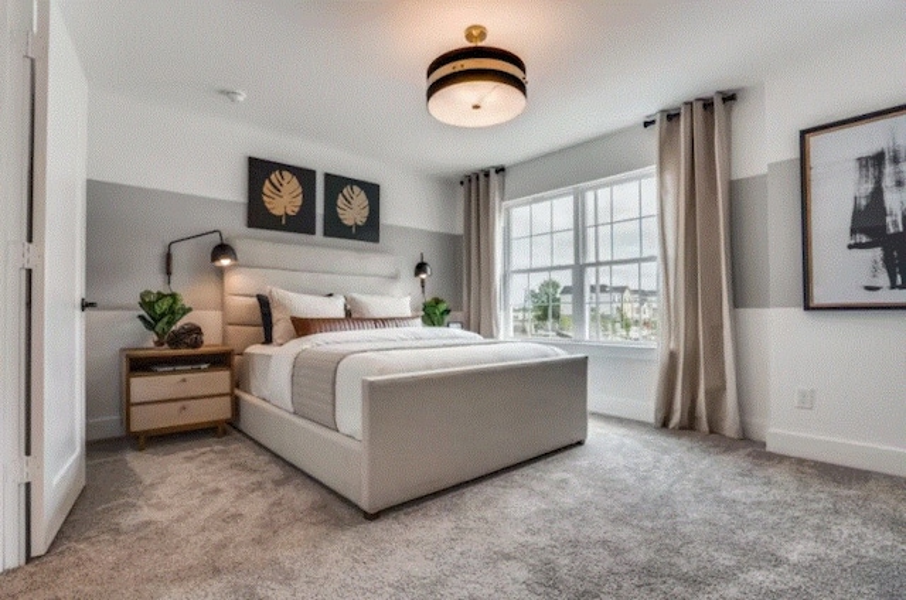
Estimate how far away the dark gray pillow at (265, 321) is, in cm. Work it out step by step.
Edges: (262, 293), (269, 344)
Physical size: about 40.0 cm
Apparent size = sqrt((269 - 262)^2 + (344 - 293)^2) = 51 px
Focal length: about 450 px
Depth = focal length * physical size / apparent size = 450 * 40.0 / 51 = 352.9 cm
